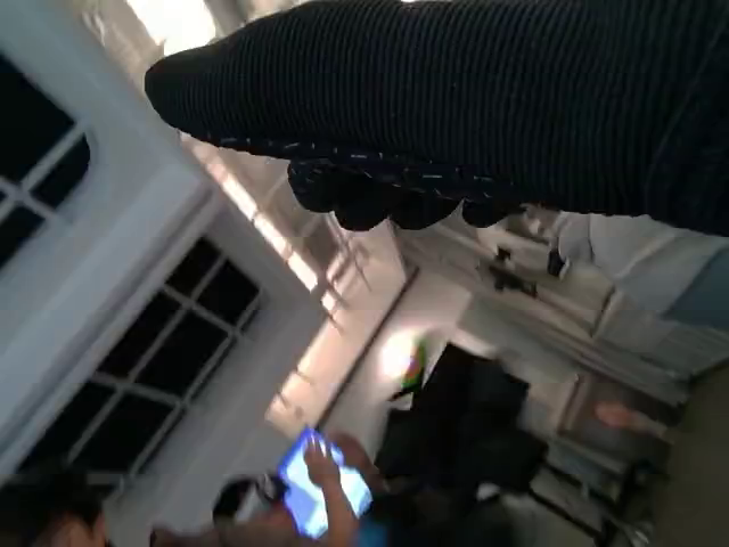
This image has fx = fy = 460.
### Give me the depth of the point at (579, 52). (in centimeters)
5.1 cm.

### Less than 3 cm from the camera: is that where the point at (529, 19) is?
No.

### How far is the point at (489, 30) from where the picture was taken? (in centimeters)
5.5 cm.

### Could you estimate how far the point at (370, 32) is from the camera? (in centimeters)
6.0 cm.

